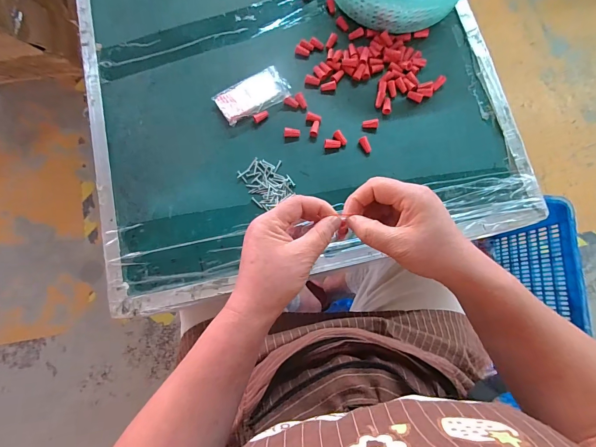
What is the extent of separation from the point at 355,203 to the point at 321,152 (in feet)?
0.609

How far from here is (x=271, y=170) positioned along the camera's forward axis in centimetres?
46.8

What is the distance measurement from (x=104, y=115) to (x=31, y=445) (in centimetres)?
117.8

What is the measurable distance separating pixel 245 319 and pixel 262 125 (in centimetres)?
30.5

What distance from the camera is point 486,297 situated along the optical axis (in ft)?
0.918

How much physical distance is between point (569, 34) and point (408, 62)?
4.745ft

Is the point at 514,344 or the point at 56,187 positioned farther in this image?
the point at 56,187

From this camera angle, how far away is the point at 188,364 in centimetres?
27.4

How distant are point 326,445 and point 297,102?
0.424 metres

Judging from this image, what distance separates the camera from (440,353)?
0.456m

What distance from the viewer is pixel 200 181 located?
0.463 m

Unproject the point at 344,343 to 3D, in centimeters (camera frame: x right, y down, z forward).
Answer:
(4.7, 12.2, 34.0)

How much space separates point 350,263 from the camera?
1.470 feet

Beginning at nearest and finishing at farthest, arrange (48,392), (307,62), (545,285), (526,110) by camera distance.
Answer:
(307,62) → (545,285) → (48,392) → (526,110)

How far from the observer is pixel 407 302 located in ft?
1.699

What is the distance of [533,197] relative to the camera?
1.523 feet

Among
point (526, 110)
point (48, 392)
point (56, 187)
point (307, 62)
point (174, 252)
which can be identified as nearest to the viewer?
point (174, 252)

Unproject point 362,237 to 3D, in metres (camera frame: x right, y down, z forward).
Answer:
(0.058, 0.013, 0.298)

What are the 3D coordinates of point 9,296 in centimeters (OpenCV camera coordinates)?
(-100.0, 25.3, 115.6)

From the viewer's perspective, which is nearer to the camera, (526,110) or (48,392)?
(48,392)

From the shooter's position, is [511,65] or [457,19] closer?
[457,19]

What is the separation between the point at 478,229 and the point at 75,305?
1.261 metres

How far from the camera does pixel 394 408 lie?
21.9cm
